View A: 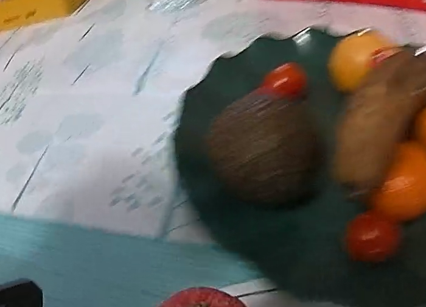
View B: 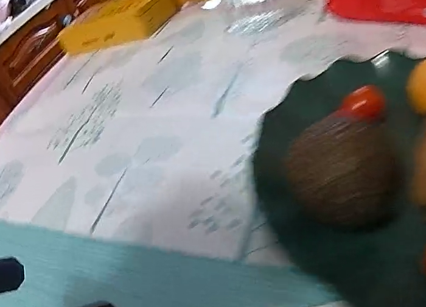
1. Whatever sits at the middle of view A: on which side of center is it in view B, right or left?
right
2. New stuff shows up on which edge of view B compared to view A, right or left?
left
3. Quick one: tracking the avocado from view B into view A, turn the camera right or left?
left
